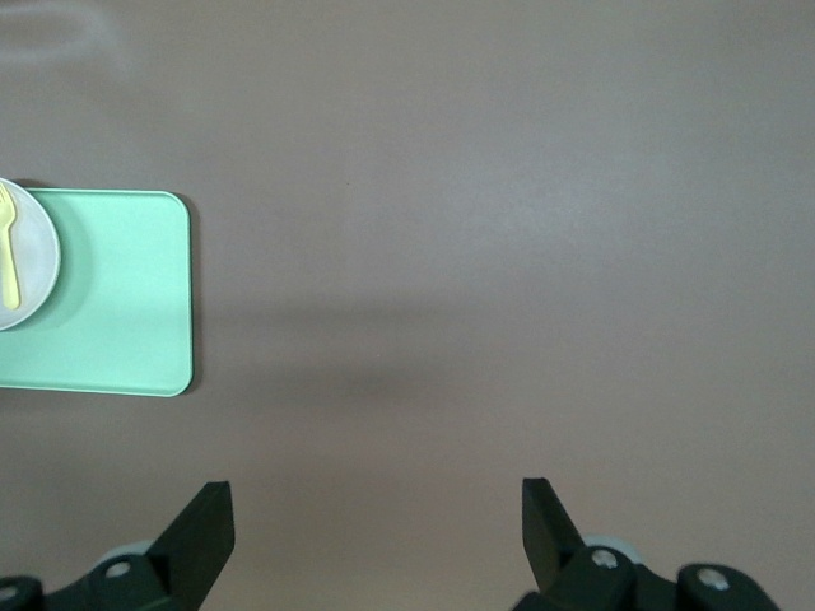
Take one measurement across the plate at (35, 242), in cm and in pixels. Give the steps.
Physical size ≈ 15.7 cm
Edge pixels: (30, 195), (30, 316)
Size in pixels = 316 − 195 = 121 px
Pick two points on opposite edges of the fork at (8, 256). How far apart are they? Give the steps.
Physical size ≈ 15.7 cm
Edge pixels: (5, 187), (11, 308)
Size in pixels = √((11 − 5)² + (308 − 187)²) = 121 px
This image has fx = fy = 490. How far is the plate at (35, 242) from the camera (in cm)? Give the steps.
Distance from the camera = focal length × physical size ÷ size in pixels = 490 × 15.7 ÷ 121 = 63.6 cm
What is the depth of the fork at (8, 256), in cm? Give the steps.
Distance from the camera = focal length × physical size ÷ size in pixels = 490 × 15.7 ÷ 121 = 63.6 cm
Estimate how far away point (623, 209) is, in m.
0.58
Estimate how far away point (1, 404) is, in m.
0.68
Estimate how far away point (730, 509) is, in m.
0.61
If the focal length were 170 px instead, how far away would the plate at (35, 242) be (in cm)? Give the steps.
Distance from the camera = focal length × physical size ÷ size in pixels = 170 × 15.7 ÷ 121 = 22.1 cm
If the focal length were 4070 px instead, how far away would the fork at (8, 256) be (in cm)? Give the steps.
Distance from the camera = focal length × physical size ÷ size in pixels = 4070 × 15.7 ÷ 121 = 528.1 cm
